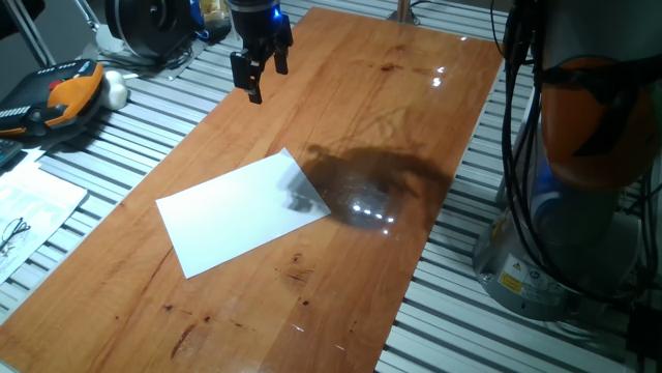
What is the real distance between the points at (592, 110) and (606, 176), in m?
0.074
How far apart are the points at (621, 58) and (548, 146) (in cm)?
11.1
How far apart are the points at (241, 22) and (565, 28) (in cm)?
44.9
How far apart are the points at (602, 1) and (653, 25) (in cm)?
5.1
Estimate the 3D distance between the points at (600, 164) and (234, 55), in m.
0.521
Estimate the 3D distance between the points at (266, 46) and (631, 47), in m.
0.502
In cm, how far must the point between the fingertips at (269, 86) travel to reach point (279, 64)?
4.7
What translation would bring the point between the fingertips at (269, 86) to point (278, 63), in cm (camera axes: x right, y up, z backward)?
1.5, 4.3, -1.2
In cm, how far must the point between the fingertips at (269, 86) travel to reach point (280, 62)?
4.9
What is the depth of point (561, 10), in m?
0.474
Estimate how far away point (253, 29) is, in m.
0.718
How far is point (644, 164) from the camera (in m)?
0.489
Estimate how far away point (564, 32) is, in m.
0.478
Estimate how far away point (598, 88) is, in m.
0.470
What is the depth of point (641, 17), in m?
0.440
